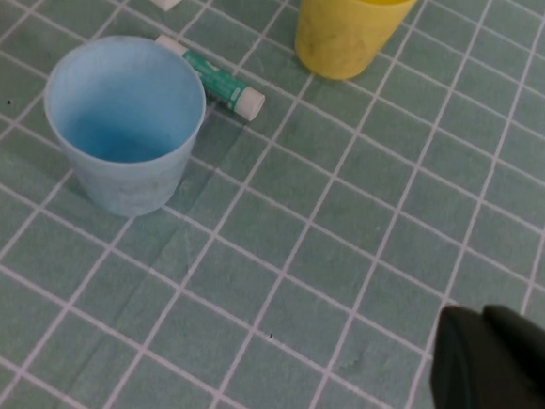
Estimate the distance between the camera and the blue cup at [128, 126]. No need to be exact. approx. 357 mm
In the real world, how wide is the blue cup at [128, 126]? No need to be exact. approx. 78 mm
